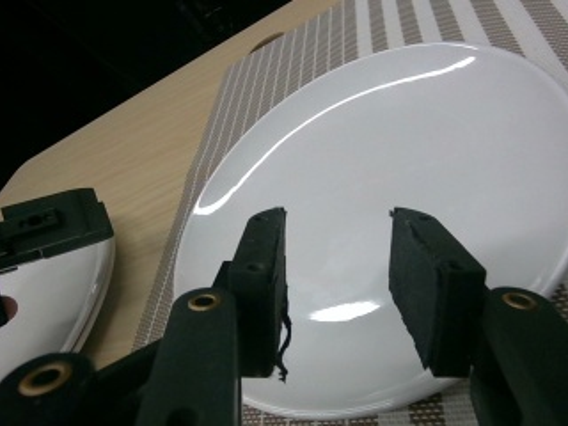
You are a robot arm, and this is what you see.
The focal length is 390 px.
(1) What's the distance to the plate at (409, 134) from the camera position?
Solution: 20.2cm
(2) How far away does the spot at pixel (368, 66) sit from the point where this was shot?
Solution: 22.8cm
(3) closest to cam between the spot at pixel (267, 391) and the spot at pixel (126, 334)?
Solution: The spot at pixel (267, 391)
(4) 60cm — is the spot at pixel (64, 29) closer than that to the camera? Write 1 for yes and 0 for no.
Solution: 0
(5) How far is the plate at (409, 134) to the spot at pixel (352, 105)?
Solution: 4.8cm
(6) Now determine: the spot at pixel (352, 105) or the spot at pixel (347, 267), which is farther from the camera?
Solution: The spot at pixel (352, 105)
